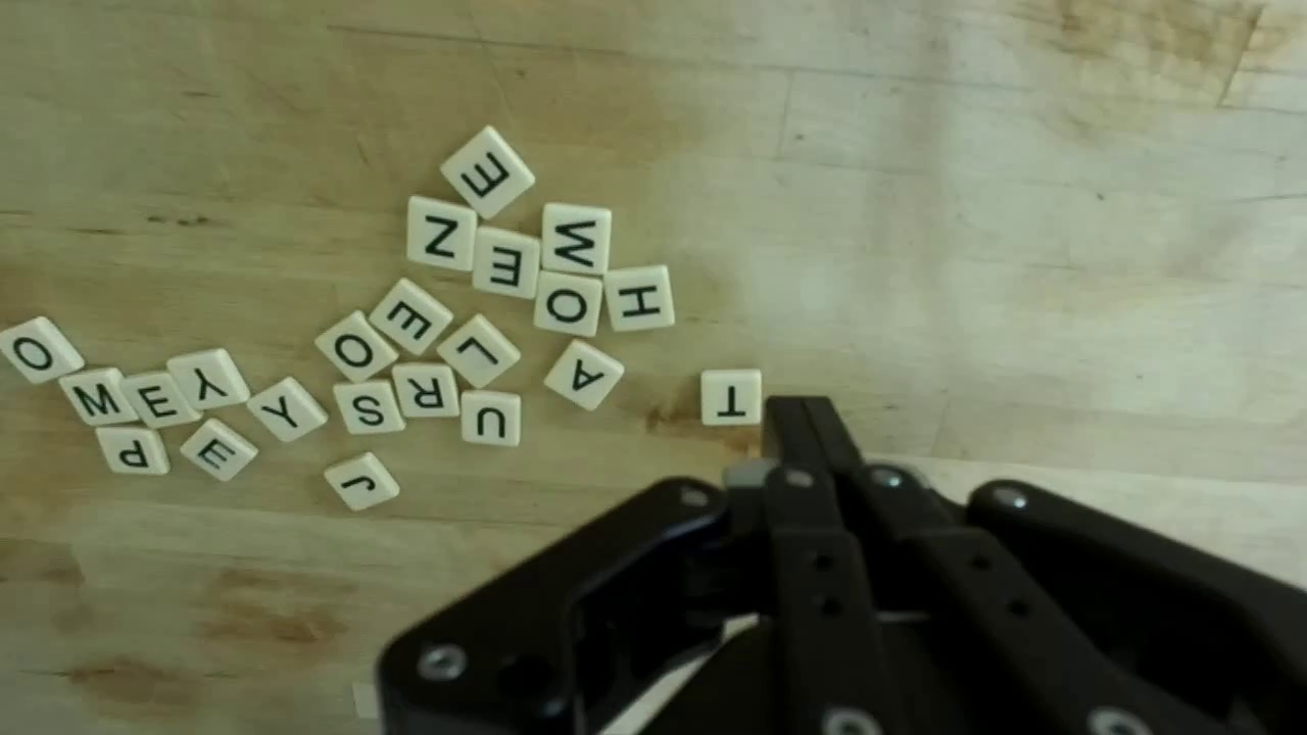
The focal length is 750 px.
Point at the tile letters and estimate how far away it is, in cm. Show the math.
Location: (585, 376)
Edges: (559, 358), (609, 392)
Size in the image = √((609 - 559)² + (392 - 358)²) = 60 px
Actual size ≈ 1.9 cm
Distance from the camera = focal length · actual size / size in the image = 750 · 1.9 / 60 = 23.8 cm
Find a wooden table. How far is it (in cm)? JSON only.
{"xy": [971, 256], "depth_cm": 21.2}
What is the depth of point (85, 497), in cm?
26.8
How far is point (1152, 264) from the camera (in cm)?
21.2
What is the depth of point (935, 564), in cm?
9.7
